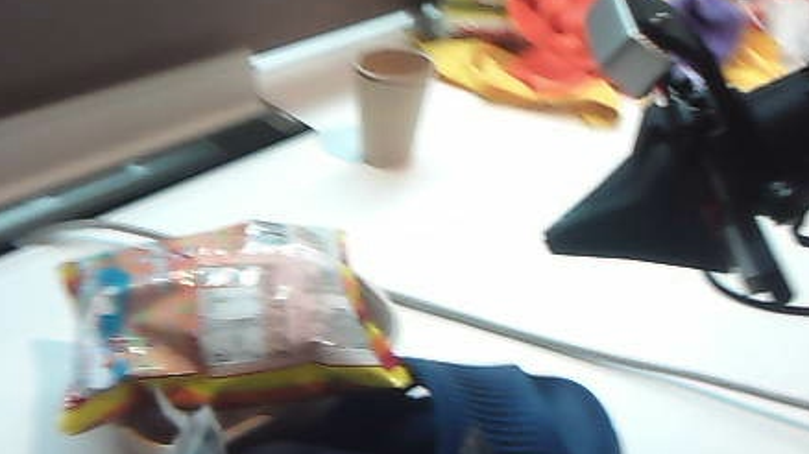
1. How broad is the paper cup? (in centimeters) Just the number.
5.4
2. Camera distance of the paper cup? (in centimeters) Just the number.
78.8
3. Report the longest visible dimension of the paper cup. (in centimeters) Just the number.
11.1
